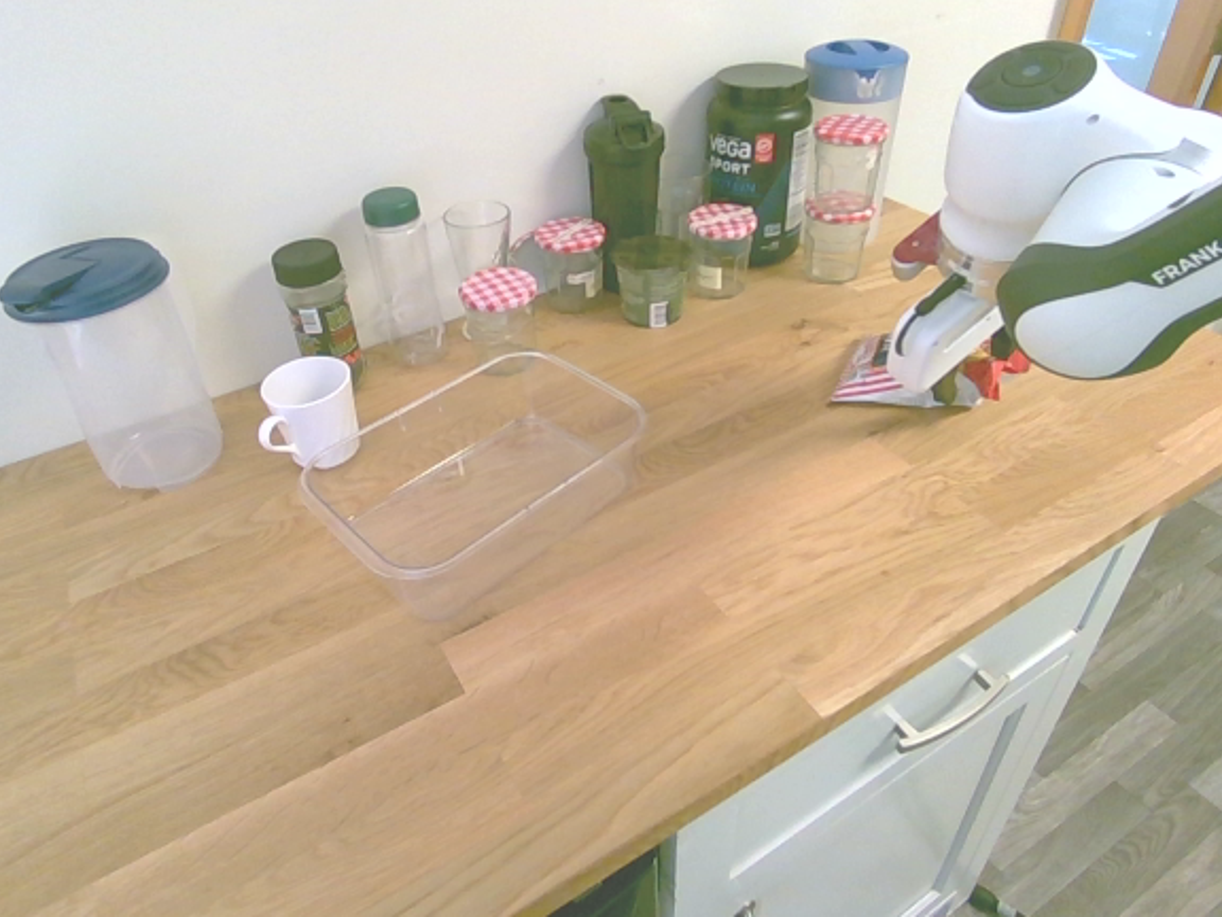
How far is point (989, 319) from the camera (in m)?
0.667
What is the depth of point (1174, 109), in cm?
49.0
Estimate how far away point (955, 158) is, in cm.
55.1
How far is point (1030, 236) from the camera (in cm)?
57.1
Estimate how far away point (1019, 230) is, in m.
0.566
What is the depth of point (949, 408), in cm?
76.3
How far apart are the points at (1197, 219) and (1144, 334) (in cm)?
7.6
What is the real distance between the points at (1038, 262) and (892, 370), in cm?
21.0
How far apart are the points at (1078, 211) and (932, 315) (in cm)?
15.6
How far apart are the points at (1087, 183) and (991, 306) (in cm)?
16.8
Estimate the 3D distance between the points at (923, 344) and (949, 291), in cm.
4.3
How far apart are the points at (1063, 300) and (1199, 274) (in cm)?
6.5
